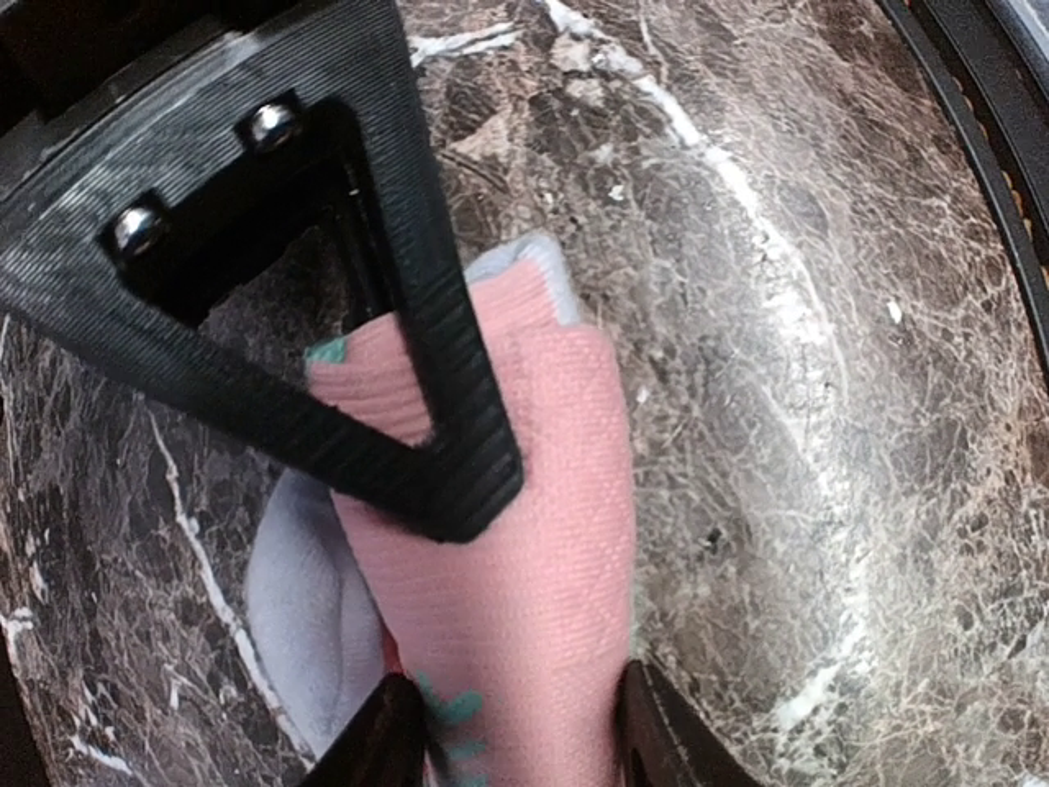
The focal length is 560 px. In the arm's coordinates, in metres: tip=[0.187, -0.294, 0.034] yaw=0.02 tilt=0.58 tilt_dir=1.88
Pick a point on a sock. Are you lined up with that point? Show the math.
Sock: at (541, 543)
Spot straight below the gripper: (524, 694)
Offset right in the image ≈ 0.006 m
Offset up in the image ≈ 0.030 m
Image right, in the arm's axes = (cos(yaw), sin(yaw)) = (cos(0.02), sin(0.02)) = (1.000, 0.020)
Image up, in the arm's axes = (-sin(yaw), cos(yaw)) = (-0.020, 1.000)
Move = offset right × image right + offset up × image up = 0.006 × (1.000, 0.020) + 0.030 × (-0.020, 1.000) = (0.005, 0.030) m
New position = tip + move = (0.187, -0.294) + (0.005, 0.030) = (0.192, -0.264) m
Distance to move = √(0.005² + 0.030²) = 0.030 m
Lined up (within 0.02 m)? 0.030 ≥ 0.02, so no
